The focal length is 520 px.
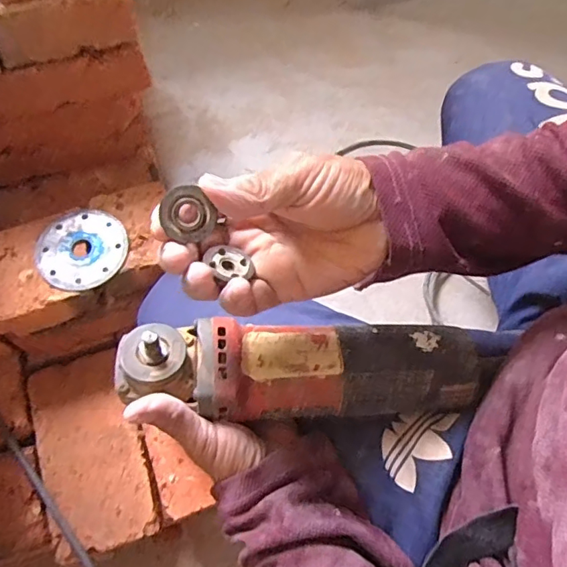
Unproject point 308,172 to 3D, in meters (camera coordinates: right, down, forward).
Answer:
(0.013, -0.058, 0.274)

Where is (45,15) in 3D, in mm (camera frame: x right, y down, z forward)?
(-202, -228, 445)

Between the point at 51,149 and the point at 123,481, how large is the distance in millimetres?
356

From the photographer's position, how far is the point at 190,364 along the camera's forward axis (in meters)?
0.342

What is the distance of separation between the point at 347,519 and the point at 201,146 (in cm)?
63.2

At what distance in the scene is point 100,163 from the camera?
1.949 feet

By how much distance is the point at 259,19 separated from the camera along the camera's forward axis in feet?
3.048

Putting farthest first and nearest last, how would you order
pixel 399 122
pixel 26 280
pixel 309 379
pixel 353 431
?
pixel 399 122 > pixel 26 280 > pixel 353 431 > pixel 309 379

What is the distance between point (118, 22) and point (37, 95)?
0.354 ft

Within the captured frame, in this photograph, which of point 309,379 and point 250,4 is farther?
point 250,4

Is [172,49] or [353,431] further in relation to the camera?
[172,49]

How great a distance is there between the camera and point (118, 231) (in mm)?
529

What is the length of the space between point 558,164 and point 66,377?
0.505 metres

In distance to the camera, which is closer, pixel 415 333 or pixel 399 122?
pixel 415 333

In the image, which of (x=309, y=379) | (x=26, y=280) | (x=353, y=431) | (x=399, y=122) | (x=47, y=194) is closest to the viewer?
(x=309, y=379)

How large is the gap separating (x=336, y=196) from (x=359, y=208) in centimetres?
1.6

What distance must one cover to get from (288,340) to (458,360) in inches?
4.62

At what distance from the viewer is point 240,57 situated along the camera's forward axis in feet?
2.986

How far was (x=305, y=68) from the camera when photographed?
91.7 centimetres

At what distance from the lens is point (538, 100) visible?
516 millimetres

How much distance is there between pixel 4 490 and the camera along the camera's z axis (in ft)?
1.701

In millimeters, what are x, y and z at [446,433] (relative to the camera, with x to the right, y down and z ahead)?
(114, 105, 366)

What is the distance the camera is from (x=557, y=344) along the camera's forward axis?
33.7 cm
